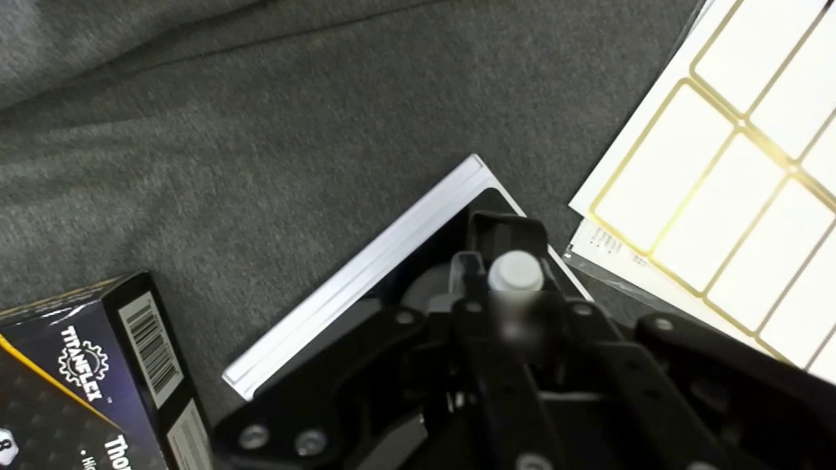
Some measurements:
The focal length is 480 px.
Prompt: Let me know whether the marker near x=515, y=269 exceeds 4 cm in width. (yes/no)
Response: No.

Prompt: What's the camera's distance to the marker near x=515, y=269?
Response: 143 mm, roughly.

